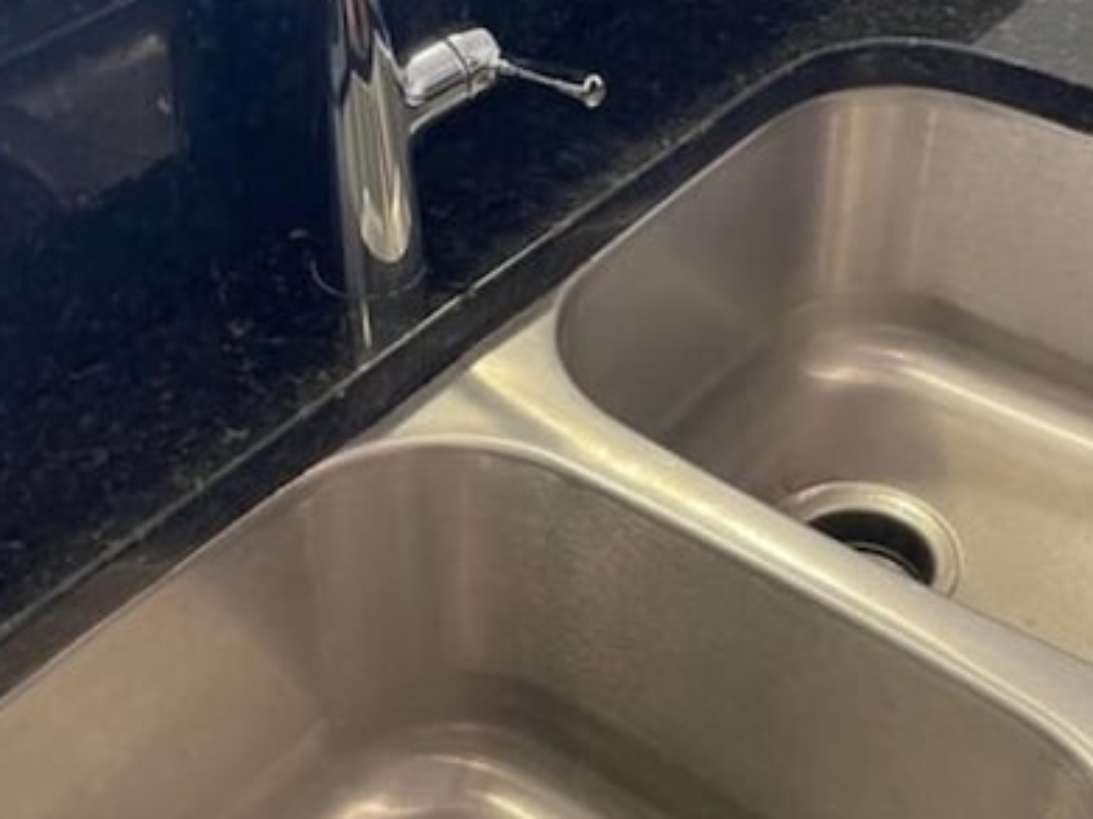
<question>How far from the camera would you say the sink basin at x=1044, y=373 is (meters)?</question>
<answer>1.39</answer>
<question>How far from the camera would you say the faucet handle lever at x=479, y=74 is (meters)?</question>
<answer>1.10</answer>
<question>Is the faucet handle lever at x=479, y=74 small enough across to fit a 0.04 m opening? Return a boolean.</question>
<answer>True</answer>
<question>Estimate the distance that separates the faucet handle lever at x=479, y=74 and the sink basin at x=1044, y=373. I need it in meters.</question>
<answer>0.42</answer>
